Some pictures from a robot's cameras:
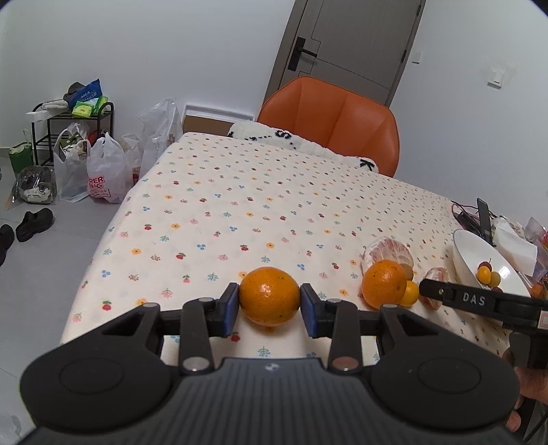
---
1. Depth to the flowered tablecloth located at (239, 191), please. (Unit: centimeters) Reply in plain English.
The range from the camera to the flowered tablecloth located at (239, 191) is 30.1 cm.
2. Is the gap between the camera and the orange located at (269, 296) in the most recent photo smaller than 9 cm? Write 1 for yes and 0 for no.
0
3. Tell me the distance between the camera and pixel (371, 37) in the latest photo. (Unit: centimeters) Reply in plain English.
Along the camera's viewing axis, pixel (371, 37) in the latest photo is 125.0 cm out.
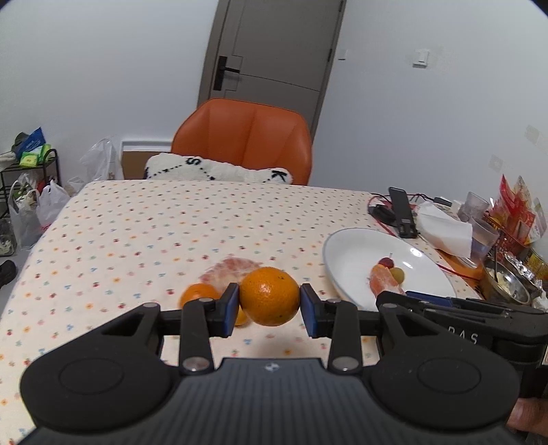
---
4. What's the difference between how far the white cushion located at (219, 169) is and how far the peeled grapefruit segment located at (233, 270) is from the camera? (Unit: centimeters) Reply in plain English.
Behind the peeled grapefruit segment located at (233, 270), at a greater camera distance, sits the white cushion located at (219, 169), by 48.2 cm.
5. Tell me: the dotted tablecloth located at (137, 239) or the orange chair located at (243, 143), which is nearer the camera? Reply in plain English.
Of the orange chair located at (243, 143) and the dotted tablecloth located at (137, 239), the one nearer the lens is the dotted tablecloth.
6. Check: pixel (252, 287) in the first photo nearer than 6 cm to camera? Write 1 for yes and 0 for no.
0
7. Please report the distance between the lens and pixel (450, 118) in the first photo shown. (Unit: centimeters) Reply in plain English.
The photo places pixel (450, 118) in the first photo shown at a depth of 104.1 cm.
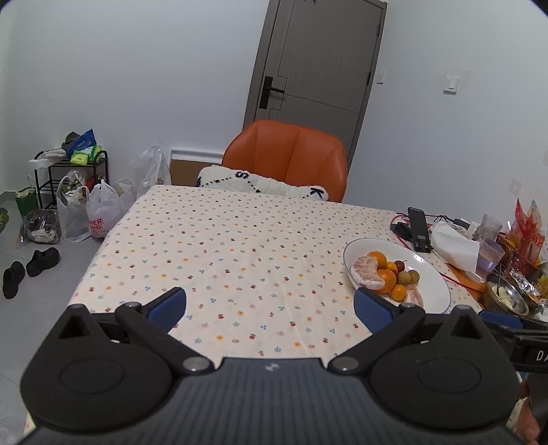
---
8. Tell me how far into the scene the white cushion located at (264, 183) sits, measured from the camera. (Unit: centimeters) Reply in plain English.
In this image, the depth of the white cushion located at (264, 183) is roughly 89.0 cm.
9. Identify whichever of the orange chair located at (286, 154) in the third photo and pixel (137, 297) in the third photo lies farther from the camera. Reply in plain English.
In terms of distance to the camera, between the orange chair located at (286, 154) in the third photo and pixel (137, 297) in the third photo the larger belongs to the orange chair located at (286, 154) in the third photo.
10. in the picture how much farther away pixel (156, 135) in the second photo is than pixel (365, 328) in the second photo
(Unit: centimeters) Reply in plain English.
The offset in depth of pixel (156, 135) in the second photo relative to pixel (365, 328) in the second photo is 137.7 cm.
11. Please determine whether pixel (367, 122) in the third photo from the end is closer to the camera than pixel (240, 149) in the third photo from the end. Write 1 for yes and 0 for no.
0
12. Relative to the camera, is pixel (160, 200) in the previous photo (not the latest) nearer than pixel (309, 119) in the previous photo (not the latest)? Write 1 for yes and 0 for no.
1
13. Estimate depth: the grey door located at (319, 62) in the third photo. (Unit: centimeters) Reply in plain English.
The grey door located at (319, 62) in the third photo appears at a camera distance of 149.7 cm.
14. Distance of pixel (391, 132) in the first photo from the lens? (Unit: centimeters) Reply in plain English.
In camera coordinates, pixel (391, 132) in the first photo has a depth of 71.7 cm.
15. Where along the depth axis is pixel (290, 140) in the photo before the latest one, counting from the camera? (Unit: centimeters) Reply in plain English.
The depth of pixel (290, 140) in the photo before the latest one is 79.7 cm.
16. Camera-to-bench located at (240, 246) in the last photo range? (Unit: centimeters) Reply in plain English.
Measured from the camera, the bench located at (240, 246) in the last photo is 42.5 cm away.
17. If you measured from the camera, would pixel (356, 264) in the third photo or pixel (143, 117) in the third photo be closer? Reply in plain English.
Looking at pixel (356, 264) in the third photo and pixel (143, 117) in the third photo, what sits nearer the lens is pixel (356, 264) in the third photo.
